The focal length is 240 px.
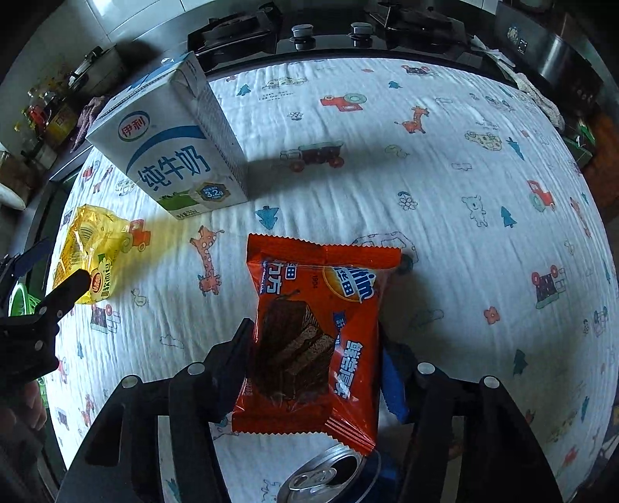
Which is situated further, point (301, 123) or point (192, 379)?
point (301, 123)

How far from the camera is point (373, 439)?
75 mm

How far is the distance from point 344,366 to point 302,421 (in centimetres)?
3.3

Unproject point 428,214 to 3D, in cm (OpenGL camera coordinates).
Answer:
(8.1, 3.3, -14.4)

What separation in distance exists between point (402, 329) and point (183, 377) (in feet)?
0.37

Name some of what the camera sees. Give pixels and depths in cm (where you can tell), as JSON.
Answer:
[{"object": "white cartoon-print cloth", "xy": [445, 174], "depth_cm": 15.2}, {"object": "orange chocolate-wafer wrapper", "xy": [313, 321], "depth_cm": 9.7}, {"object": "blue drink can", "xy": [329, 480]}]

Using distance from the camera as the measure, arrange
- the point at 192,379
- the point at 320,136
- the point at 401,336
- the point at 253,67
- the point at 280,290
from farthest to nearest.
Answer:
the point at 253,67, the point at 320,136, the point at 401,336, the point at 280,290, the point at 192,379

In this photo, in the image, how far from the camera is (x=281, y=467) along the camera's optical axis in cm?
10.6

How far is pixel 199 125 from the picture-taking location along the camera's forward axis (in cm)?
9.3

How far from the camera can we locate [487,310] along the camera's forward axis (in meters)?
0.12

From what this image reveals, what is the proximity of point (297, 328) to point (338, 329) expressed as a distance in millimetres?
17

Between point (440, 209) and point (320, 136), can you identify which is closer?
point (440, 209)

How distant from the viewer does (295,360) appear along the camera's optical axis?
0.09 meters

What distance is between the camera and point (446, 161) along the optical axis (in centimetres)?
15.6

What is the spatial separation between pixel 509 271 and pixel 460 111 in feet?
0.57

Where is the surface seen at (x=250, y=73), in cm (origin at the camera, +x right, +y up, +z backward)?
(-7.8, 25.2, -23.5)

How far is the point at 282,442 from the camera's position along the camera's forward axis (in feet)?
0.37

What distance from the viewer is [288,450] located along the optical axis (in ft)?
0.36
